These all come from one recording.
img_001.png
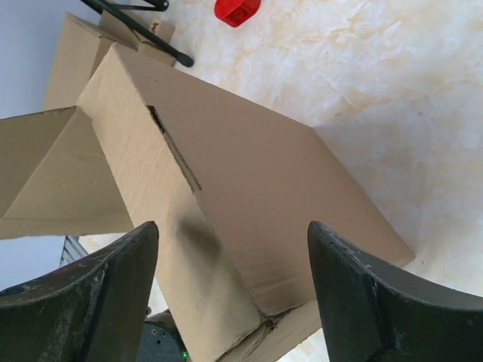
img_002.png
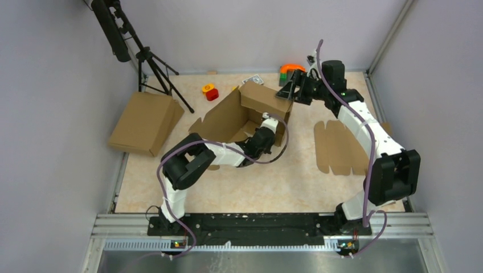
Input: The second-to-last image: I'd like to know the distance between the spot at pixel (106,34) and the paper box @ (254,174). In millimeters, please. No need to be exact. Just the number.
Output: 480
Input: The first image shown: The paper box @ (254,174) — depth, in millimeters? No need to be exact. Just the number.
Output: 201
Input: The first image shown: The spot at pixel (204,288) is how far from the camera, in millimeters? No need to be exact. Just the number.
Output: 140
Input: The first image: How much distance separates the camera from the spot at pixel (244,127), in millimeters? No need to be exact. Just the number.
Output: 248
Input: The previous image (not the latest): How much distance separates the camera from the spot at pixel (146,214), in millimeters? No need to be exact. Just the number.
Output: 171
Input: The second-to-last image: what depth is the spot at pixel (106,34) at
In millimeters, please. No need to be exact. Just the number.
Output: 544
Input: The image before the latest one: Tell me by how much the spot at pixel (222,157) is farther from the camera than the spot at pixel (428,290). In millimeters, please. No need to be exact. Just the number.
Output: 114
